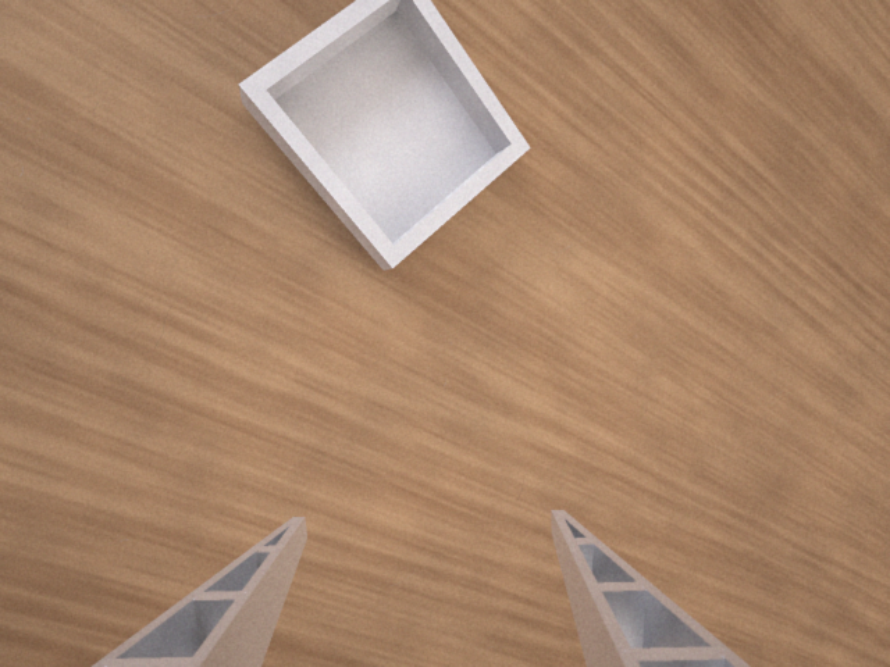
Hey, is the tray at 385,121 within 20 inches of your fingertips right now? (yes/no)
Yes

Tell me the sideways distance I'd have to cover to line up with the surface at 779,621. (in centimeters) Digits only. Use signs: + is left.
-25.1

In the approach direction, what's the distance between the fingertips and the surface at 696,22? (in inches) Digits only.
7.9

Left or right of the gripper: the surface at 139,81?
left

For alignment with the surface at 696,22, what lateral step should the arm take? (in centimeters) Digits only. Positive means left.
-15.5

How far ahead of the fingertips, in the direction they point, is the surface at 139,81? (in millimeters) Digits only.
90

